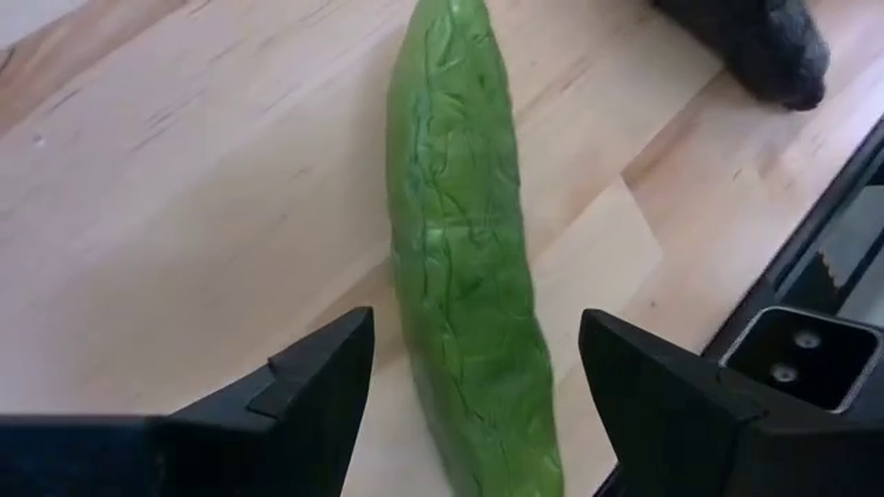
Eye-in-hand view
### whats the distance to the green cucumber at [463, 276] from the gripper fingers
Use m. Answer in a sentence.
Measured at the fingertips, my distance to the green cucumber at [463, 276] is 0.015 meters.

